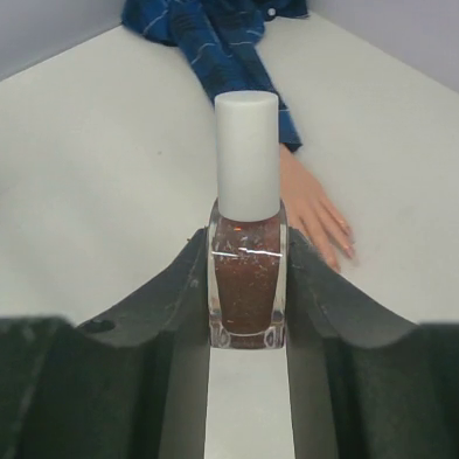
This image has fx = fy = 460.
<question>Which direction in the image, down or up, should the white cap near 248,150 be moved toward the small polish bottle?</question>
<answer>Down.</answer>
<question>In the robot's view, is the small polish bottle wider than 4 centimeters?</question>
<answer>No.</answer>
